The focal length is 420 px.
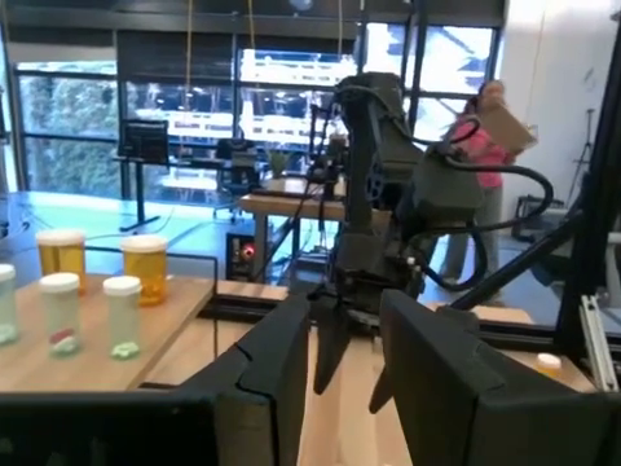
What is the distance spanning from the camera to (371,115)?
1.814ft

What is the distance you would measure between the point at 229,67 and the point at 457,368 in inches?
174.64

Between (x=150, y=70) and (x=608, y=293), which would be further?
(x=150, y=70)

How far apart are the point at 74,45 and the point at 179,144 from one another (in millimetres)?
1434

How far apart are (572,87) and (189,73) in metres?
3.736

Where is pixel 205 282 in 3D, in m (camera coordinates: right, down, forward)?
(-0.127, 0.060, 0.500)

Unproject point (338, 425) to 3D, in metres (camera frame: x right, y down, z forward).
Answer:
(0.032, 0.226, 0.489)

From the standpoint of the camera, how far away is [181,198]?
14.169ft

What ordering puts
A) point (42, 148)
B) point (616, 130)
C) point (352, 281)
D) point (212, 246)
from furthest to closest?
1. point (42, 148)
2. point (212, 246)
3. point (616, 130)
4. point (352, 281)

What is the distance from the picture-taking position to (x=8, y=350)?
0.324m

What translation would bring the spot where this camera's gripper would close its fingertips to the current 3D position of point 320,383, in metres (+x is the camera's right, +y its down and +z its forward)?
(0.000, 0.114, 0.263)

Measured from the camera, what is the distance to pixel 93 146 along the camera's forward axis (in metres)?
4.357

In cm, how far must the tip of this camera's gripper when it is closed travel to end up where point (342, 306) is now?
29.4

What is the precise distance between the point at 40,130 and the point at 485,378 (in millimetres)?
5315

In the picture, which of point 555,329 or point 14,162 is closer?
point 555,329

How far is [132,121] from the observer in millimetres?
4101

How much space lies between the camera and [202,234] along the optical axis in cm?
404.7

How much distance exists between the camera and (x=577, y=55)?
3.998m

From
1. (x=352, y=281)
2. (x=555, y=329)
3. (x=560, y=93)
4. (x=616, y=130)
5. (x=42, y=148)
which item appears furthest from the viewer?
(x=42, y=148)

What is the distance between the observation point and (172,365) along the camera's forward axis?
1.934ft

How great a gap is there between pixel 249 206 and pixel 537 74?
11.708ft

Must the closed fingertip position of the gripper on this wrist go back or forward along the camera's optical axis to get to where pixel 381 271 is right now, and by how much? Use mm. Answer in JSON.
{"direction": "forward", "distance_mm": 250}

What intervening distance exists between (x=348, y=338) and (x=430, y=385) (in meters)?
0.340

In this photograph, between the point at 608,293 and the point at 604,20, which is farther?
the point at 604,20

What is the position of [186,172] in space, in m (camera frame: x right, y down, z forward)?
(-1.250, -0.606, 4.214)

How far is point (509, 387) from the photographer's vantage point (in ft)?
0.195

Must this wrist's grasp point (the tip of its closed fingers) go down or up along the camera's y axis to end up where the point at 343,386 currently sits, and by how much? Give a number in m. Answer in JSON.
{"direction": "down", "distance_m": 0.188}
